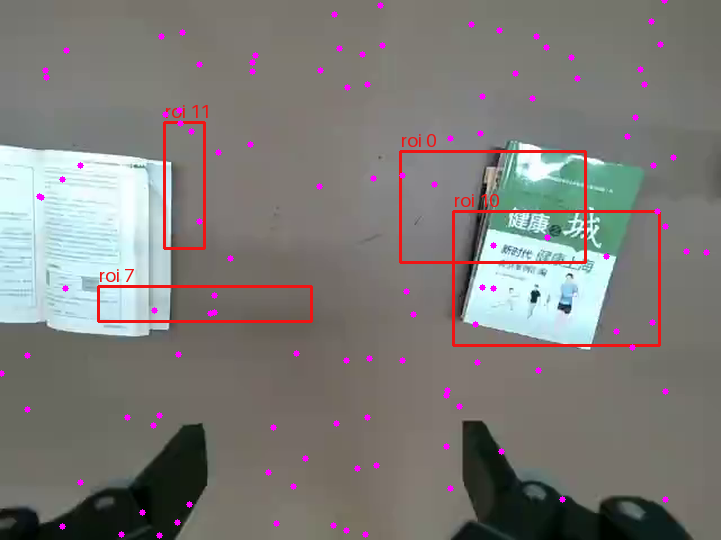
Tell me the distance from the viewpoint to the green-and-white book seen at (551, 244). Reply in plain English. 55.3 cm.
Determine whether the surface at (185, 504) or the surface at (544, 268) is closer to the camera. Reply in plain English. The surface at (185, 504) is closer.
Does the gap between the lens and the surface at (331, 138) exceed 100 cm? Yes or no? no
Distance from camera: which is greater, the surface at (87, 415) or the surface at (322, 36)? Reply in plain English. The surface at (87, 415), I'd say.
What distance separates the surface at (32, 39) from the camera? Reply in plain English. I'd say 57.4 cm.
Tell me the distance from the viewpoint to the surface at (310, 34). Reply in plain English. 56.2 cm or so.
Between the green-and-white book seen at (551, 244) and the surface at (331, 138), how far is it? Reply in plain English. Close to 31.7 cm.
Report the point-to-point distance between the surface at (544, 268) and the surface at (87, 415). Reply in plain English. My estimate is 69.3 cm.
